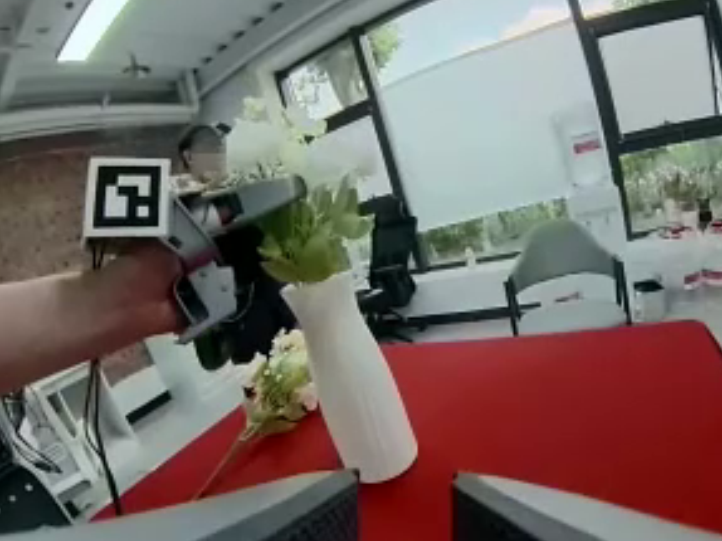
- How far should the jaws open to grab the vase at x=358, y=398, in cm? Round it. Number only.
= 8
